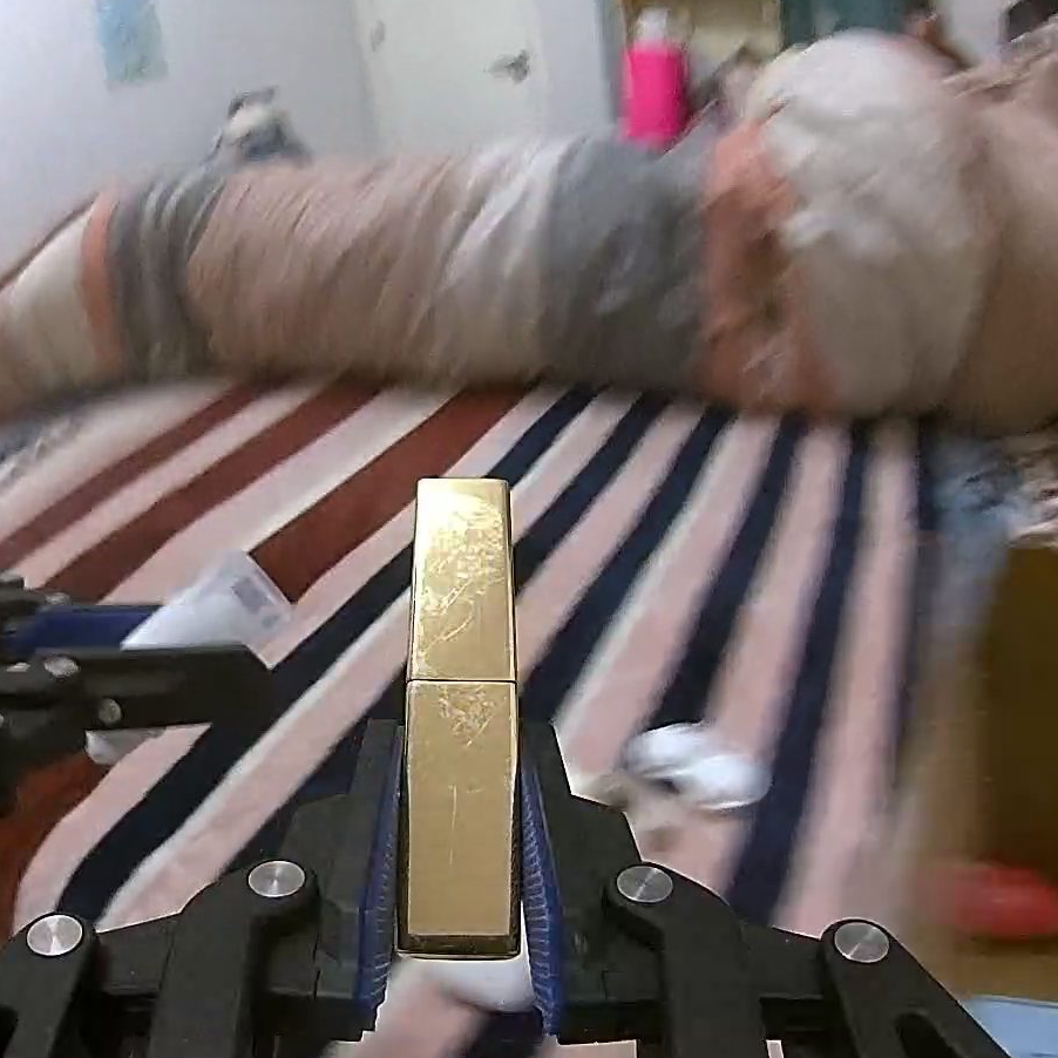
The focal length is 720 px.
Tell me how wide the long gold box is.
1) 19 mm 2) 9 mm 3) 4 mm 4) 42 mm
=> 1)
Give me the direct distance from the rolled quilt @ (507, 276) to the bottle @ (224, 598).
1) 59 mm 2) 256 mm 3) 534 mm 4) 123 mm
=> 3)
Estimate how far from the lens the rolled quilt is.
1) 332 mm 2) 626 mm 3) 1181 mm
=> 2)
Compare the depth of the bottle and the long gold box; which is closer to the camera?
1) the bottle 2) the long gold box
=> 2)
